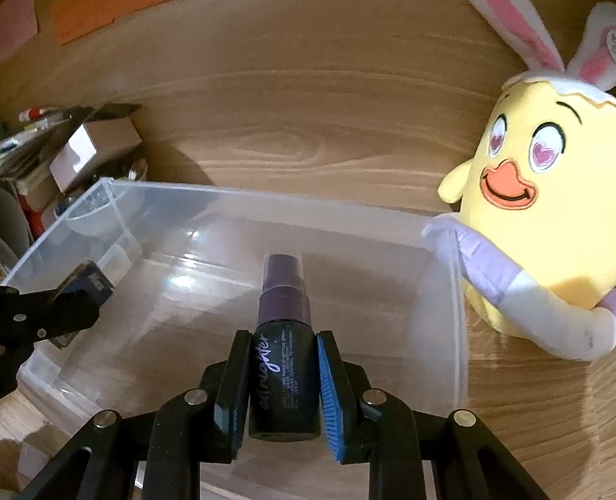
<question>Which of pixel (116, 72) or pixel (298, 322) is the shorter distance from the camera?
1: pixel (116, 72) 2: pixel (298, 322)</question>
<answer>2</answer>
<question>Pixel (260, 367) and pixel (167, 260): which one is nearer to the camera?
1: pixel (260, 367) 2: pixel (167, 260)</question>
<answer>1</answer>
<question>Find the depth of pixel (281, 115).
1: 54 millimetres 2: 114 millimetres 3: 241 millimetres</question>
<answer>3</answer>
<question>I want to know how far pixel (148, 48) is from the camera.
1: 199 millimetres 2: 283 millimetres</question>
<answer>1</answer>
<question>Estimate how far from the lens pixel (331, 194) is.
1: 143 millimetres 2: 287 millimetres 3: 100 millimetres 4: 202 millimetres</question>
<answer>2</answer>
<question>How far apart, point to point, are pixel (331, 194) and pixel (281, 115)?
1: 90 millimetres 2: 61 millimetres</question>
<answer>1</answer>
